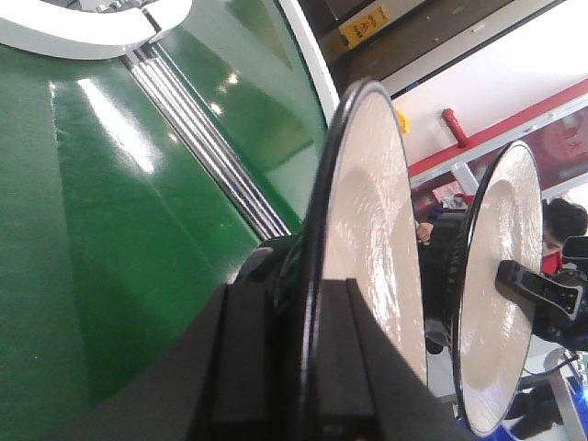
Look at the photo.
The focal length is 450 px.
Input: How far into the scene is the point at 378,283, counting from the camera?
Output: Maybe 225 millimetres.
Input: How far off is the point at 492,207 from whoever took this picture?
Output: Maybe 370 millimetres.
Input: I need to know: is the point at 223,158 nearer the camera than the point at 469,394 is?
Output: Nope
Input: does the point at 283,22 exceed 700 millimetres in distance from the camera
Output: Yep
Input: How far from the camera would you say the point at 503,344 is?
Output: Roughly 367 millimetres.
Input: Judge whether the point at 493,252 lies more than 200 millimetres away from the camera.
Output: Yep
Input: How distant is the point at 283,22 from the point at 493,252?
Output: It comes to 879 millimetres.
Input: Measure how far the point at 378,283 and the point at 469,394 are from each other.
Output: Estimated: 152 millimetres.
